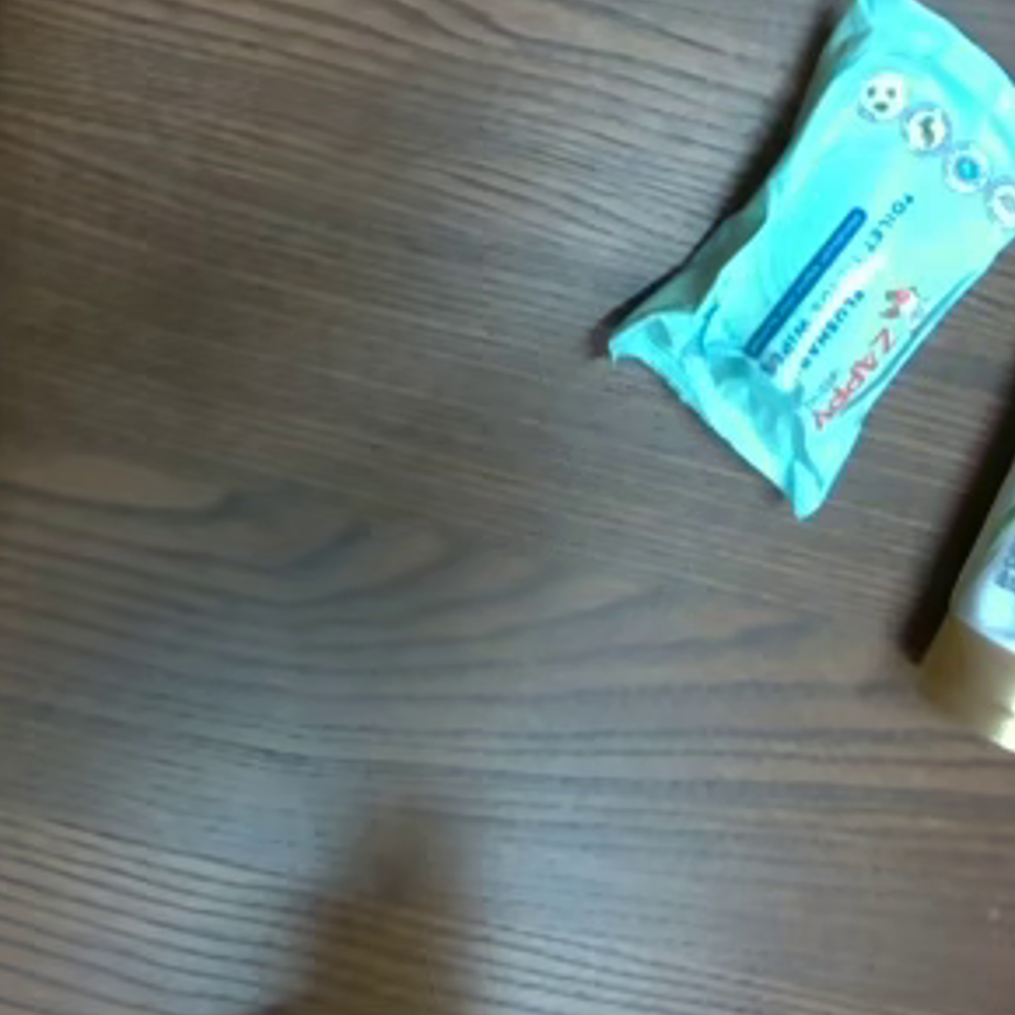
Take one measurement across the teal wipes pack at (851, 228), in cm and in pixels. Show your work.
Real size ≈ 12.4 cm
Endpoints: (702, 416), (988, 57)
Size in the image = √((988 - 702)² + (416 - 57)²) = 459 px
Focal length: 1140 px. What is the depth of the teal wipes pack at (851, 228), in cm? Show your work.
Distance from the camera = focal length × real size / size in the image = 1140 × 12.4 / 459 = 30.8 cm
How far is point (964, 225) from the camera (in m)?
0.307
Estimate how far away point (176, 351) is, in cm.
34.3
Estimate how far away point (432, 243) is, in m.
0.338
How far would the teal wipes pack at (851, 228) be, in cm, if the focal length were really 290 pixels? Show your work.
Distance from the camera = focal length × real size / size in the image = 290 × 12.4 / 459 = 7.8 cm
